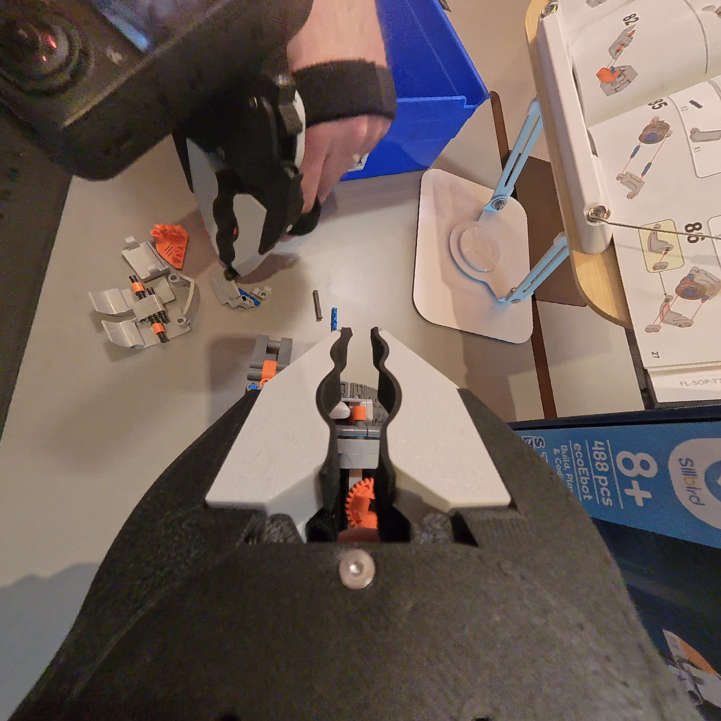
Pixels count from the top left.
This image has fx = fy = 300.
[request] what is distance of the spot at pixel (36,4) to the camera
[reply] about 8.1 centimetres
[request] dist the spot at pixel (573,705) to the spot at pixel (159,375)?
[reply] about 29.4 centimetres
[request] How far is the spot at pixel (188,14) from where the picture was taken?
[reply] about 9.3 centimetres
[request] What is the direct line distance between the spot at pixel (36,4) and the spot at pixel (21,588)?
[reply] about 30.5 centimetres
[request] Who's closer to the camera, the spot at pixel (573,705) or the spot at pixel (204,282)?
[reply] the spot at pixel (573,705)
[request] Report the depth value at the spot at pixel (21,588).
[reply] about 20.0 centimetres
[request] What is the depth value of the spot at pixel (159,375)?
[reply] about 25.5 centimetres
[request] Straight-line distance, the spot at pixel (119,93) to the spot at pixel (204,282)?
[reply] about 20.6 centimetres
